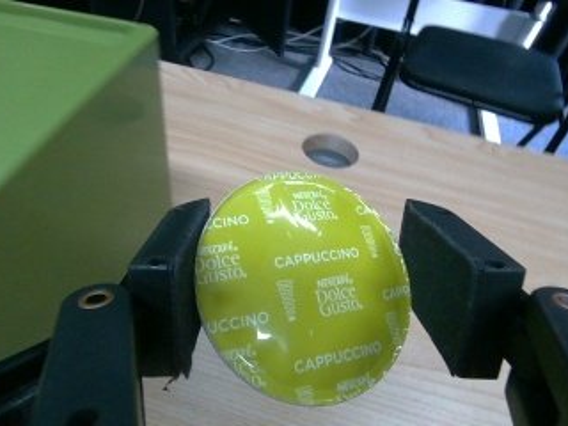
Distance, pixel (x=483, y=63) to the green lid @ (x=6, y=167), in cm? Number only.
116.3
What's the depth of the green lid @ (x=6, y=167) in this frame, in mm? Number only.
95
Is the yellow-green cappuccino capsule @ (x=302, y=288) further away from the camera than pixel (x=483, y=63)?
No.
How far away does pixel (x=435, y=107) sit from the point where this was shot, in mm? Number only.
1701
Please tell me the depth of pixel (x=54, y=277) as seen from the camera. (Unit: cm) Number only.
12.3
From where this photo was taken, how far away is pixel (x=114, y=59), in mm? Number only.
141
